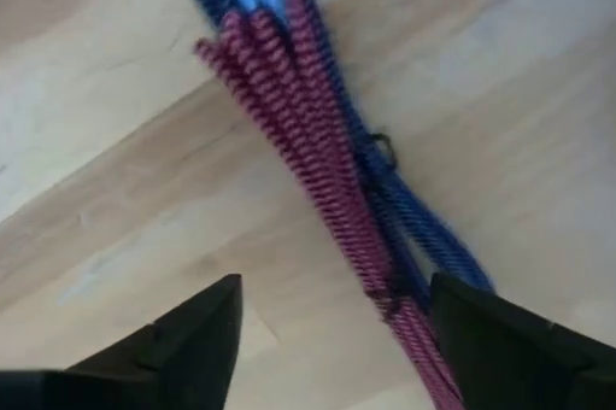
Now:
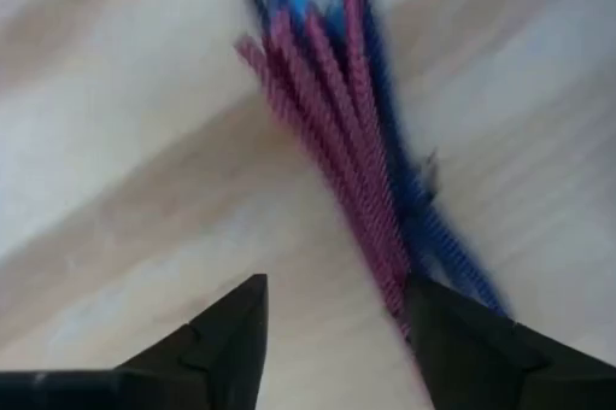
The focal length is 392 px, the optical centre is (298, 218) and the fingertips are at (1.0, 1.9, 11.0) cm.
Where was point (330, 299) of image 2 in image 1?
[318, 266]
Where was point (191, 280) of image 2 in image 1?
[197, 239]
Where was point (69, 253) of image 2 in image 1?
[82, 208]
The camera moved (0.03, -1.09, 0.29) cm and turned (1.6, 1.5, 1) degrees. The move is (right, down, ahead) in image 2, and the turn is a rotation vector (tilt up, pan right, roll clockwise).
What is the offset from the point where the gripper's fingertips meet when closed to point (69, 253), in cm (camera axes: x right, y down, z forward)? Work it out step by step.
Same point in image 1: (82, 208)
Lens distortion: small
Corrected for the turn = (82, 208) rotated by (-1.6, -1.5, -1) degrees = (68, 223)
Shift in y = 223 - 253 = -30 px
Pixels from centre = 223 - 218 = 5 px
Depth = (focal length * move down - pixels from centre * move ahead) / shift = (392 * (-1.09) - 5 * 0.29) / (-30) = (-427.28 - 1.45) / (-30) = -428.73 / (-30) = 14.3 cm
Right of the camera = (x - centre x) * depth / focal length = (69 - 298) * 14.3 / 392 = -8.4 cm
Down from the camera = (y - centre y) * depth / focal length = (253 - 218) * 14.3 / 392 = 1.3 cm
Offset = (right, down, depth) - fingertips = (-8.4, 1.3, 14.3) - (1.0, 1.9, 11.0) = (-9.4, -0.6, 3.3) cm
Between the fingers? no
